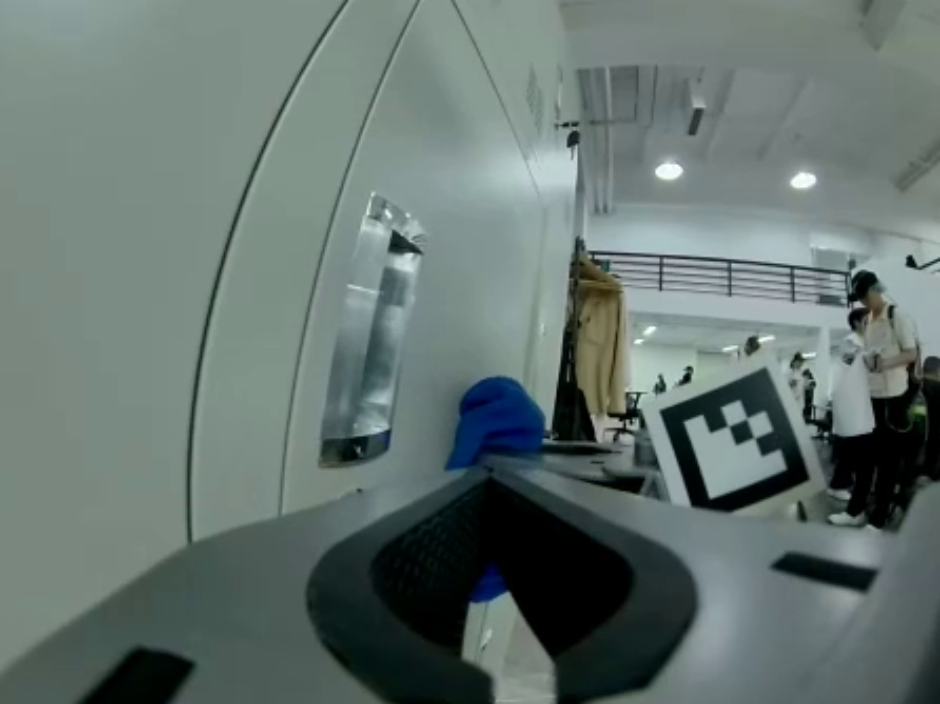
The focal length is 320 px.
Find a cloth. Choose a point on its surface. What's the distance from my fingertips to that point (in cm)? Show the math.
Where the fingertips would meet: pixel (507, 455), depth ~ 11.0 cm
Cloth: pixel (494, 418), depth ~ 19.3 cm
Forward = object depth - fingertip depth = 19.3 - 11.0 = 8.3 cm
Right of the fingertips ~ -0.3 cm
Down from the fingertips ~ 1.5 cm
Distance = sqrt(forward**2 + right**2 + down**2) = sqrt(8.3**2 + (-0.3)**2 + 1.5**2) = 8.4 cm
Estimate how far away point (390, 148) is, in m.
0.124
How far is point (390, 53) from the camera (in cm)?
11.4
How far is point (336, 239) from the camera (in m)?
0.104
